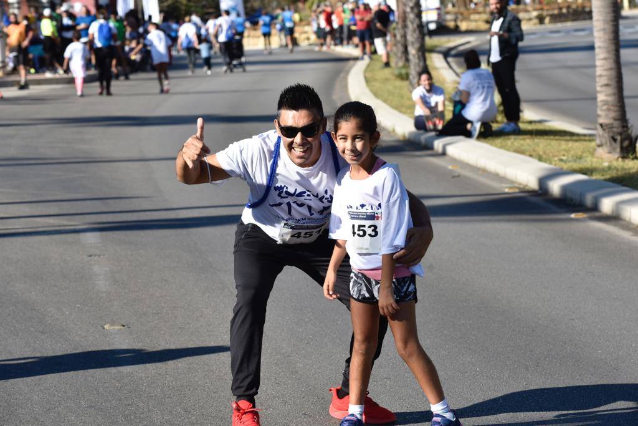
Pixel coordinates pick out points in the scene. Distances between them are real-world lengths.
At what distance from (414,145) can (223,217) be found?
6.00 meters

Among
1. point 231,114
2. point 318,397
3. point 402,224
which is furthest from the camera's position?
point 231,114

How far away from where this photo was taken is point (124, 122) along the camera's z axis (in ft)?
61.5

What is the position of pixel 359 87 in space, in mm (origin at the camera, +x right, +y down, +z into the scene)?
(957, -2998, 23703)

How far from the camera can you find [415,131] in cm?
1584

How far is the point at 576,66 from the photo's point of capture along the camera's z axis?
29.3 metres

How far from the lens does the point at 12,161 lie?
14.0m

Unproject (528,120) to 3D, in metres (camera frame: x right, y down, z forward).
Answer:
(3.60, -1.60, 17.11)

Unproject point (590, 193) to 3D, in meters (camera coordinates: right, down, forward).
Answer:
(2.76, -0.20, 10.09)

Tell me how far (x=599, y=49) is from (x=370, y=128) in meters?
8.94

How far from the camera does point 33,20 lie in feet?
104

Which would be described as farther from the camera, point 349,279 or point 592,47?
point 592,47

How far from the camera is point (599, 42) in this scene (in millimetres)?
12391

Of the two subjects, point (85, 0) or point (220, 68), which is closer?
point (220, 68)

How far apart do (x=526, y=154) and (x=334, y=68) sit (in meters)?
20.0

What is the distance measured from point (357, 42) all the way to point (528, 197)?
113 ft

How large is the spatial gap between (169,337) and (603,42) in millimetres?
8083

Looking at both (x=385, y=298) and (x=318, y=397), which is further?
(x=318, y=397)

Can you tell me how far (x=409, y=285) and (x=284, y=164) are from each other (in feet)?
2.72

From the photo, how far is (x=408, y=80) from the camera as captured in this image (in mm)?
25531

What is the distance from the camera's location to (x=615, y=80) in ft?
40.8

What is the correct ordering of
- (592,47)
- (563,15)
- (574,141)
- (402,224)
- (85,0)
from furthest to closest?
(563,15)
(85,0)
(592,47)
(574,141)
(402,224)

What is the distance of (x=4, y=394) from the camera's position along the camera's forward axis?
5266 mm
